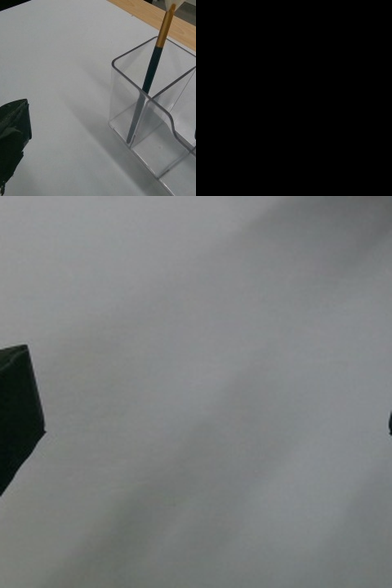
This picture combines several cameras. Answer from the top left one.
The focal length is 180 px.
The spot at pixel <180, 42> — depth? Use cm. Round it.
34
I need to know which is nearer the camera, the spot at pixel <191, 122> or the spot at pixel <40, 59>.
spot at pixel <191, 122>
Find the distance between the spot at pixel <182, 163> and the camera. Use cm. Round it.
13
